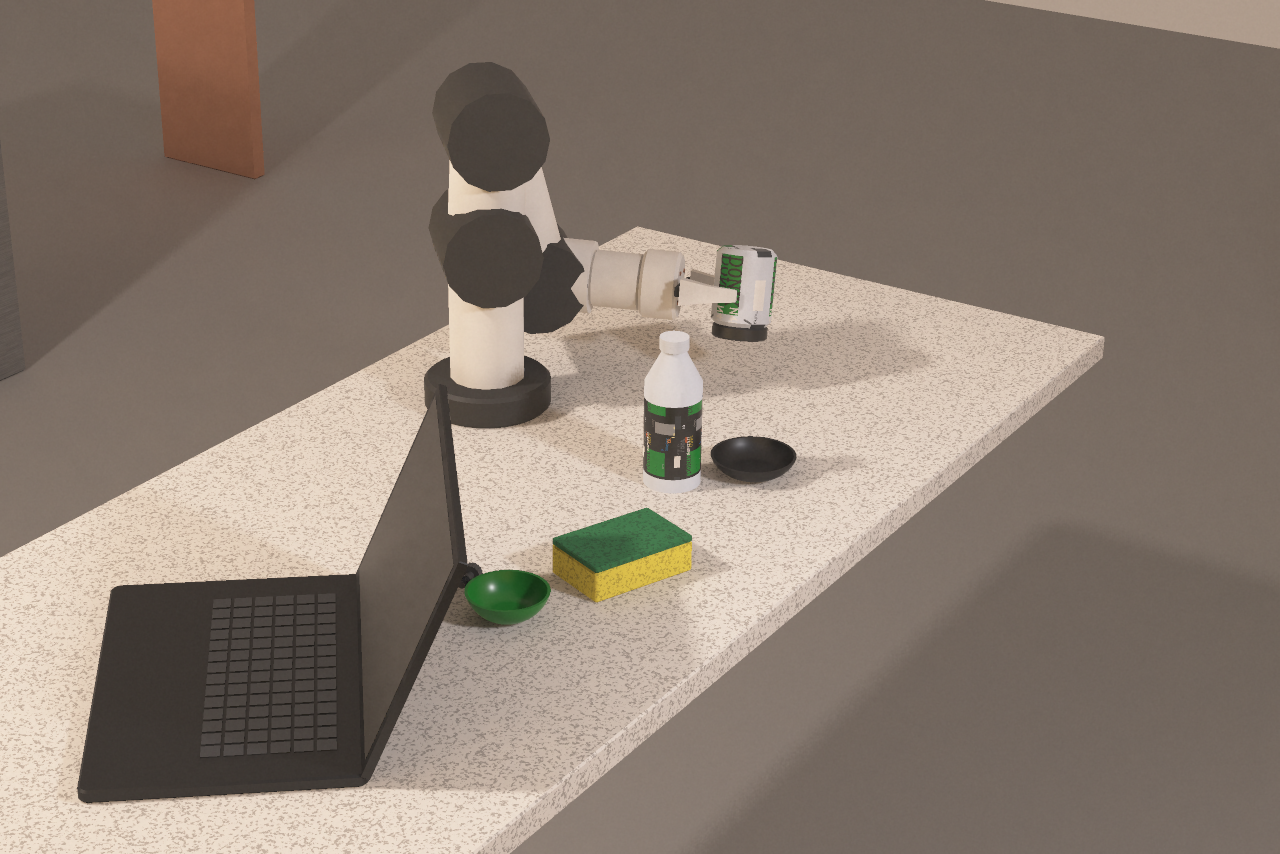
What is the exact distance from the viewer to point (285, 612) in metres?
2.090

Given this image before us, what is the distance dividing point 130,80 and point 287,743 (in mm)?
4403

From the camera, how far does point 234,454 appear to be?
2416 mm

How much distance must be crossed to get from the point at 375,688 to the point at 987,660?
1658 mm

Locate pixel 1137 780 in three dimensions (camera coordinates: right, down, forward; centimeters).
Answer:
(67.4, 47.9, 311.2)

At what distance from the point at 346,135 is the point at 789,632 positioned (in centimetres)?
256.3

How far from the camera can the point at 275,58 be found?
6211 mm

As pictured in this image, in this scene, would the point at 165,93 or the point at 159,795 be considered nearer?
the point at 159,795

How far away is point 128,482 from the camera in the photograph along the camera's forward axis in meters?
3.888

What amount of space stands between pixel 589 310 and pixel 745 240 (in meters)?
2.442

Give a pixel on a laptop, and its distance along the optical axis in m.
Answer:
(278,657), 2.018 m

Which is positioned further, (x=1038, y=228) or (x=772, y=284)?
(x=1038, y=228)

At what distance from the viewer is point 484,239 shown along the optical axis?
7.865ft

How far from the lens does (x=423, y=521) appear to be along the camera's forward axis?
1952 millimetres

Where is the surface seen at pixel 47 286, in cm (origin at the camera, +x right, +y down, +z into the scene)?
(-121.1, -28.7, 469.1)

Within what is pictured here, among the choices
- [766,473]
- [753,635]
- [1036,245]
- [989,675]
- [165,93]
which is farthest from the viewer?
[165,93]

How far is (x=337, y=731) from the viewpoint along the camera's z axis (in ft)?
6.277

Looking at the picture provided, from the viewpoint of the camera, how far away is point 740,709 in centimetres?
326.2
